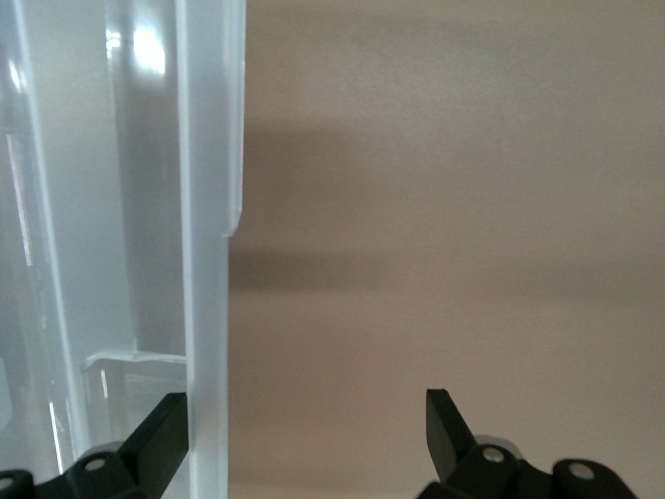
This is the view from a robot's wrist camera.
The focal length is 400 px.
Is the lid near 205,261 more distant from the camera than 27 cm?
Answer: nope
I'd like to know the distance between the lid near 205,261 and the spot at pixel 570,243.
Answer: approximately 28.1 cm
In three-dimensional space, how far apart are the spot at pixel 291,218 and the spot at pixel 239,261?
Answer: approximately 5.4 cm
